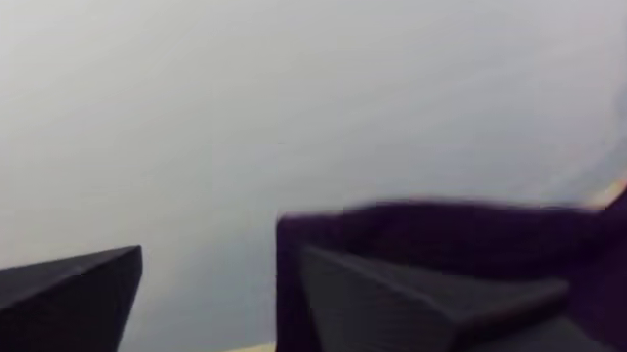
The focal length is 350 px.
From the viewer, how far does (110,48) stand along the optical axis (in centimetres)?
25.7

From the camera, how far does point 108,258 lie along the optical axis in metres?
0.078

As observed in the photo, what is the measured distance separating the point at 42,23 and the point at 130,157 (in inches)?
6.33

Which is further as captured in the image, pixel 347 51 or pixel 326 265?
pixel 347 51

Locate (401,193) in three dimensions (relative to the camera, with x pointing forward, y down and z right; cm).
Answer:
(35.0, 1.8, 8.9)

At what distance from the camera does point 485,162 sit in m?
0.359

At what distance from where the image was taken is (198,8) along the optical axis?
0.863 ft

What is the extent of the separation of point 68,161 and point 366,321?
12.79 inches

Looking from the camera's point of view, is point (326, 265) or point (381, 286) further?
point (326, 265)

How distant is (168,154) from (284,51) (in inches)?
5.43

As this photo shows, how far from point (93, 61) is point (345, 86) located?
0.228m

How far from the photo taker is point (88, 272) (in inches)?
2.63

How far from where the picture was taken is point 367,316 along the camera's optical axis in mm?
72

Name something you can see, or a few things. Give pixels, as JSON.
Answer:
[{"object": "shirt", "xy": [470, 236]}]

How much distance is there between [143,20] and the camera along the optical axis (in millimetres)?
256

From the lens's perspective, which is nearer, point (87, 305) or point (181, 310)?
point (87, 305)

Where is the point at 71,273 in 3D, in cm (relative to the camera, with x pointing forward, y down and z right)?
(6.1, 2.2, -5.1)

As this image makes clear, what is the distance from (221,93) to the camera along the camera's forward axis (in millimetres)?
290
